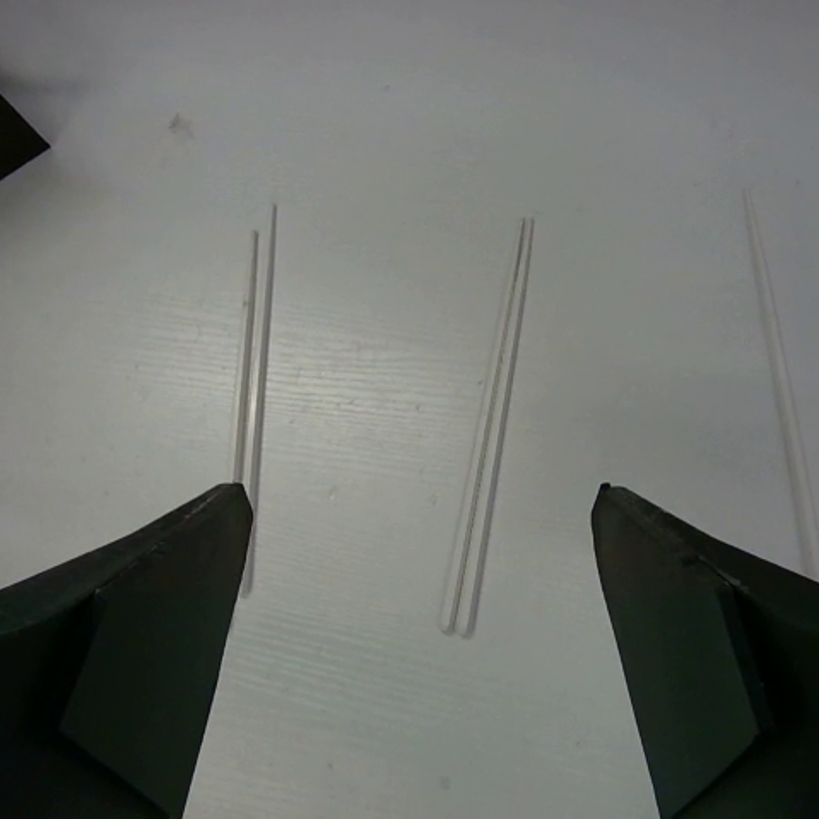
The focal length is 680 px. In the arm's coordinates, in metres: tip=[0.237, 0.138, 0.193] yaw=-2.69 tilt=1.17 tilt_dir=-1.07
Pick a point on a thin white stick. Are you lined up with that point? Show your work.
Thin white stick: at (811, 549)
Going straight down, the gripper lands at: (467, 570)
Offset right in the image ≈ 0.163 m
Offset up in the image ≈ 0.006 m
Image right, in the arm's axes = (cos(yaw), sin(yaw)) = (cos(-2.69), sin(-2.69)) = (-0.900, -0.436)
Image up, in the arm's axes = (-sin(yaw), cos(yaw)) = (0.436, -0.900)
Move = offset right * image right + offset up * image up = 0.163 * (-0.900, -0.436) + 0.006 * (0.436, -0.900) = (-0.144, -0.076) m
Target = tip + move = (0.237, 0.138) + (-0.144, -0.076) = (0.093, 0.062) m
Distance to move = sqrt((-0.144)^2 + (-0.076)^2) = 0.163 m
Lined up (within 0.02 m)? 0.163 >= 0.02, so no
